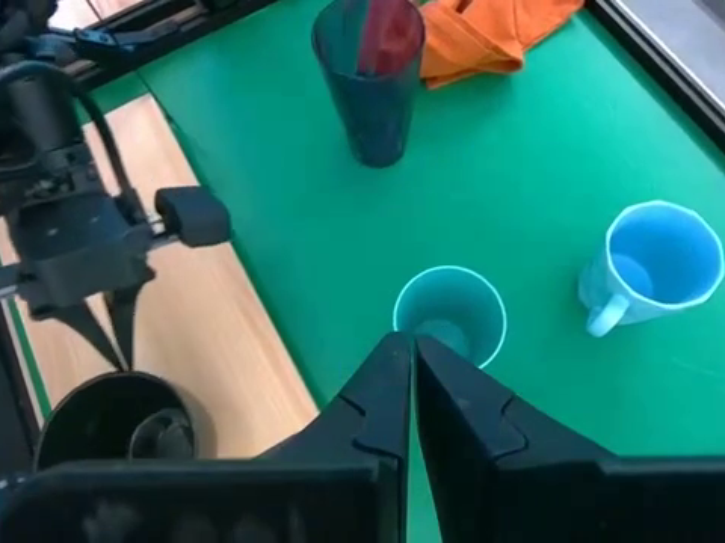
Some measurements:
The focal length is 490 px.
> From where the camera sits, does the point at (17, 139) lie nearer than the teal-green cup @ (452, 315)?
Yes
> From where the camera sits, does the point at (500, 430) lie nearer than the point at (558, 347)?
Yes
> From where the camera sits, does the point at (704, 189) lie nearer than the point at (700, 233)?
No
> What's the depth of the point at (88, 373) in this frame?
43.0 cm
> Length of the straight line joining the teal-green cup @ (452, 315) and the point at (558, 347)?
12.1 cm
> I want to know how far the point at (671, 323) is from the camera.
44.6 cm
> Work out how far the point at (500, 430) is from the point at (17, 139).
30.0 cm
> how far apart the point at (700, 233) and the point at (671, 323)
10.6 cm
